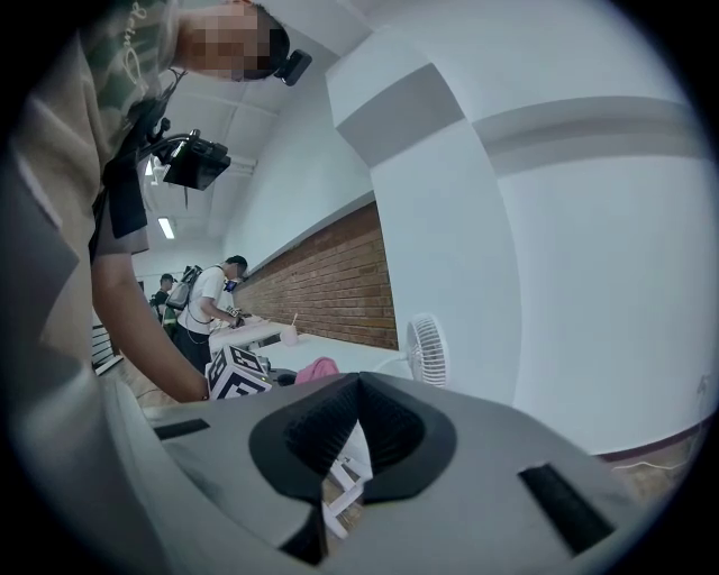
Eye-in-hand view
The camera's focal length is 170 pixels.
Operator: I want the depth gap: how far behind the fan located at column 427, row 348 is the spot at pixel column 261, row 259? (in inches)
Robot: 57.2 inches.
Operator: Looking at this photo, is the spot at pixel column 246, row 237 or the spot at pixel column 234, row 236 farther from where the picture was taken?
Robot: The spot at pixel column 234, row 236.
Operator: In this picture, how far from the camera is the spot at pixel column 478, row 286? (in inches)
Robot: 16.3 inches.
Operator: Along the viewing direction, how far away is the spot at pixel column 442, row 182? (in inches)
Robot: 17.2 inches.
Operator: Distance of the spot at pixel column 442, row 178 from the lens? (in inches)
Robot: 17.0 inches.
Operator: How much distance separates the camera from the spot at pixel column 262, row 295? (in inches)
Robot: 87.9 inches.
